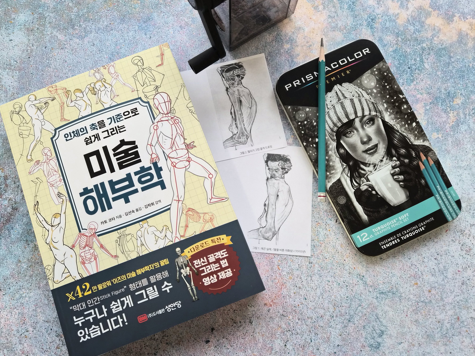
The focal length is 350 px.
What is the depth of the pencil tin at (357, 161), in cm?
34.3
